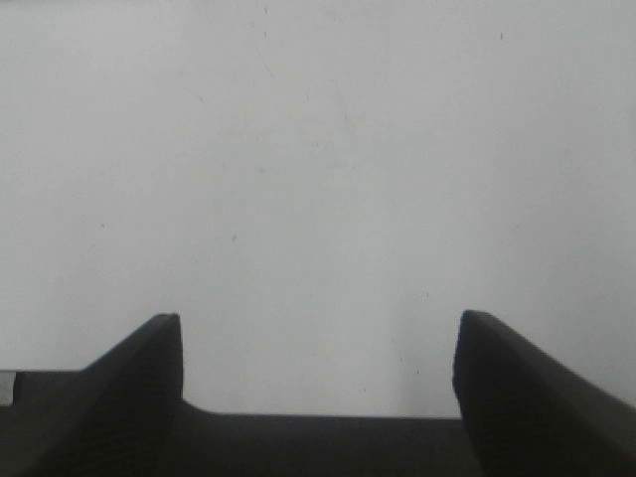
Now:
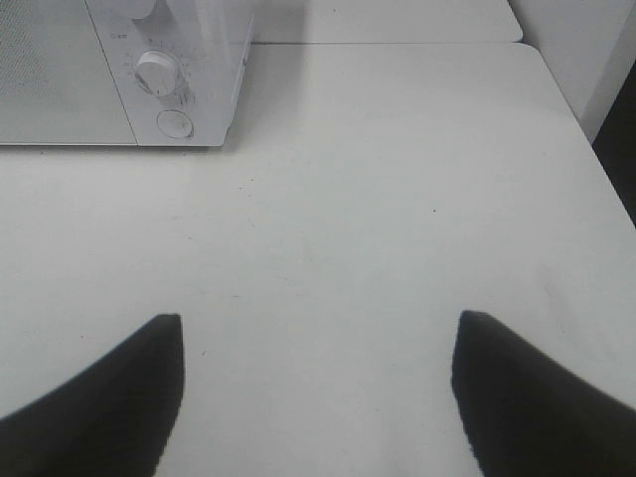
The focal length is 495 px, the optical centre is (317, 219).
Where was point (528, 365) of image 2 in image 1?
on the gripper
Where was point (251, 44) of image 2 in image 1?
out of view
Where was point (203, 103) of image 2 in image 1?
out of view
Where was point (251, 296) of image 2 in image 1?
[277, 170]
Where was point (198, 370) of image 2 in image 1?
[227, 258]
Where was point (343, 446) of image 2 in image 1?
[388, 333]
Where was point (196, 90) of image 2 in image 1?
out of view
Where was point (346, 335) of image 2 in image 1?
[387, 211]
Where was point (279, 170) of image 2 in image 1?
out of view
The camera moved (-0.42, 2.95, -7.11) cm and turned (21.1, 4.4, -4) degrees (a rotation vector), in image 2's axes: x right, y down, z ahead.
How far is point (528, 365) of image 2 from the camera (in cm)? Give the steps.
Match in image 1: it moves with the camera, so can't triangulate
Estimated depth ≈ 9.1 cm
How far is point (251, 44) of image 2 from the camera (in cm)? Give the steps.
Match in image 1: out of view, so can't triangulate
Estimated depth ≈ 70.8 cm
